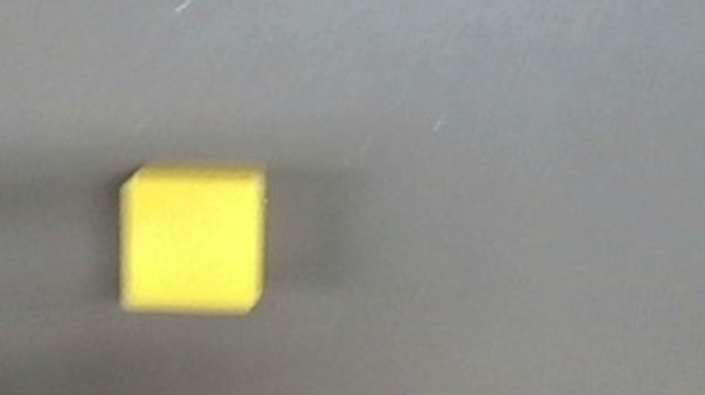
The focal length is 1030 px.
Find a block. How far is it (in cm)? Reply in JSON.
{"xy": [192, 221], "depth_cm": 37.5}
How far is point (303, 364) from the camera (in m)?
0.439
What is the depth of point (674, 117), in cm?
41.3
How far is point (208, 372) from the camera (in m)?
0.442
